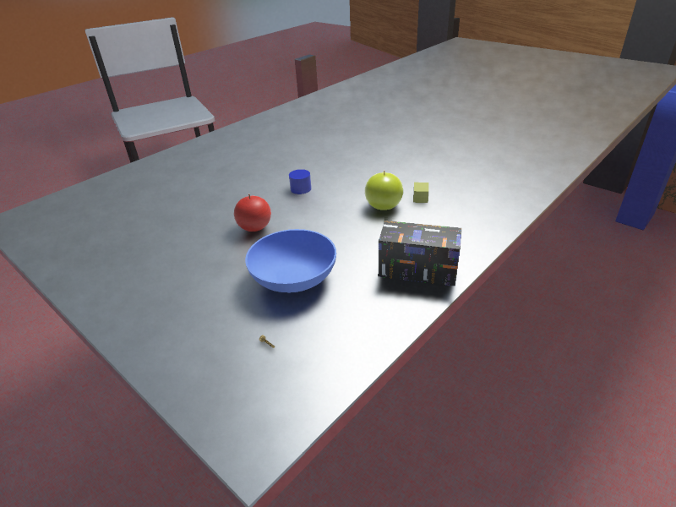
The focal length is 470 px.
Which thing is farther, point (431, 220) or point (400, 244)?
point (431, 220)

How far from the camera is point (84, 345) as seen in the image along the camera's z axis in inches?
68.91

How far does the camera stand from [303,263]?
825 millimetres

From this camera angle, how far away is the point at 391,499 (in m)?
1.248

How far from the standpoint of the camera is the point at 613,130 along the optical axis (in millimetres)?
1228

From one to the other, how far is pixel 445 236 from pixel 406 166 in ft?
1.328

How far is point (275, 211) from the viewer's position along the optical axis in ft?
3.206

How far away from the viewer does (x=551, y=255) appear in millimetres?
2056

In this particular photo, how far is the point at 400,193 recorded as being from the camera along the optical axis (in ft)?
3.047

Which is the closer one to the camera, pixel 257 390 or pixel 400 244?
pixel 257 390

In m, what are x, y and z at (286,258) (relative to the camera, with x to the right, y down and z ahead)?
(-0.091, 0.010, 0.833)

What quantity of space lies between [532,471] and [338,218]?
0.919 meters

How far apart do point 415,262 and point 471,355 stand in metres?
0.995

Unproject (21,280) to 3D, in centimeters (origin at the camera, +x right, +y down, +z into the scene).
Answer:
(-139.1, 12.1, 208.0)

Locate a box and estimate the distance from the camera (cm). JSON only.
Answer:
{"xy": [419, 253], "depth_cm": 74.2}

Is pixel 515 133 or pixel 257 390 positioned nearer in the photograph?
pixel 257 390

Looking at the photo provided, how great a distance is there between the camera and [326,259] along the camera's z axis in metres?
0.806

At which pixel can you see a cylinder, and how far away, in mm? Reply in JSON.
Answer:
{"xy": [300, 182], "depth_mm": 1014}

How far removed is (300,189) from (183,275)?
0.327m

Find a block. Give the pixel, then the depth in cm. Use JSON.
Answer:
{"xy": [421, 193], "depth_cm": 96.6}

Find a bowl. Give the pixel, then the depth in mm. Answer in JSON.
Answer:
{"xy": [291, 259], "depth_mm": 833}
